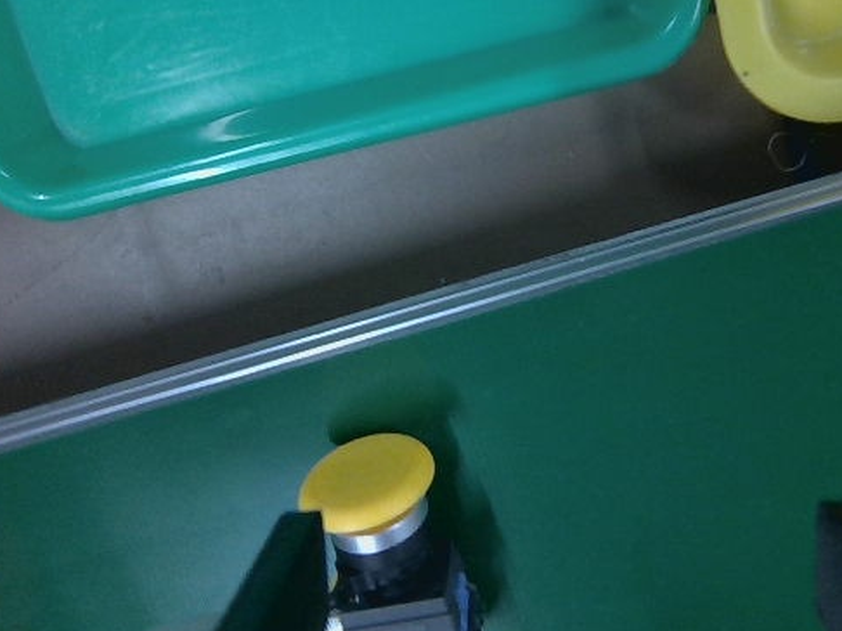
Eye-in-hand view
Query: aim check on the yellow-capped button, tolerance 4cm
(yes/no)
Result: no
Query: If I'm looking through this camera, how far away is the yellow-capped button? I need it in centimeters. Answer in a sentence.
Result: It's about 22.5cm away.
